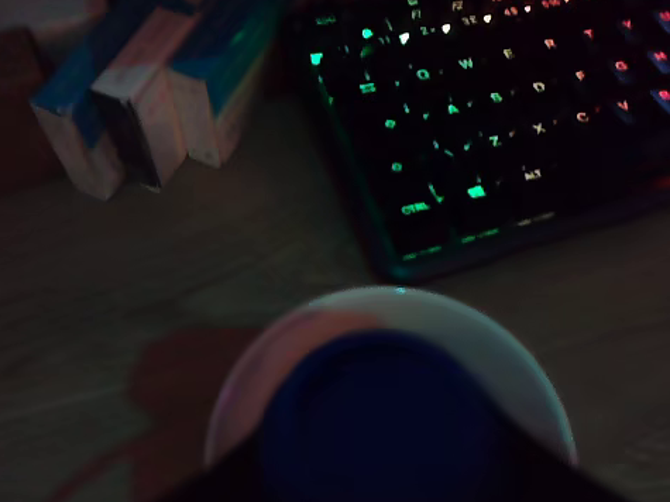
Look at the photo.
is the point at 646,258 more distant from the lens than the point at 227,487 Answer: Yes.
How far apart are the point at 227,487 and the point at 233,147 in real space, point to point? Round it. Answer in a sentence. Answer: The direct distance between the point at 227,487 and the point at 233,147 works out to 21 cm.
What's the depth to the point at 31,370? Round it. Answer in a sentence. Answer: In camera coordinates, the point at 31,370 has a depth of 23 cm.
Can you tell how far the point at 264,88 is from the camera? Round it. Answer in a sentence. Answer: From the lens, the point at 264,88 is about 29 cm away.
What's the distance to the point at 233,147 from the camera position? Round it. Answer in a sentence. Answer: The point at 233,147 sits 28 cm from the camera.
